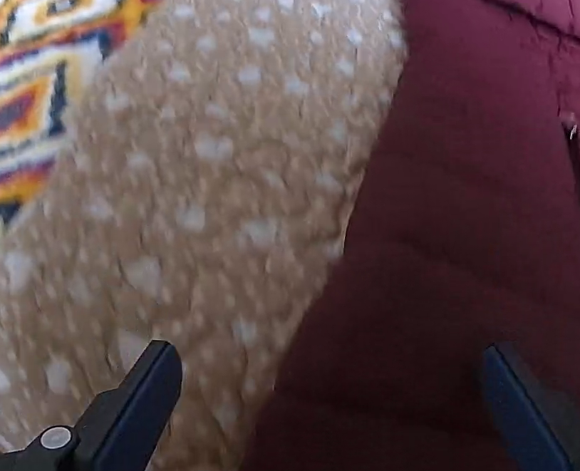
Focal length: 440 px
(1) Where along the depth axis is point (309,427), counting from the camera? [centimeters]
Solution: 11.6
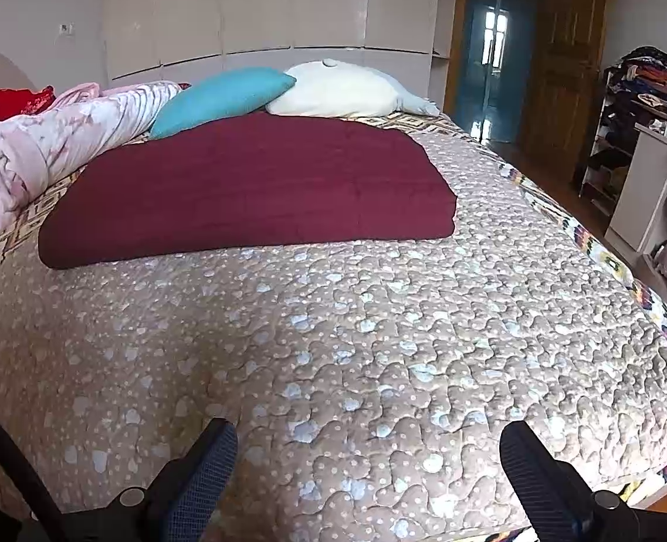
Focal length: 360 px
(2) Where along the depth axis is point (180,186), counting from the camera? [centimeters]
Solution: 37.8
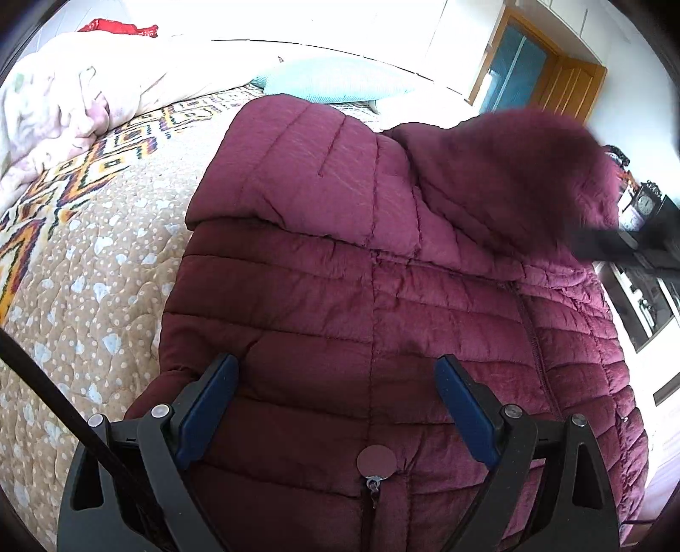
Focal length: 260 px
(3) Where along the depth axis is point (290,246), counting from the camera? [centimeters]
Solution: 14.5
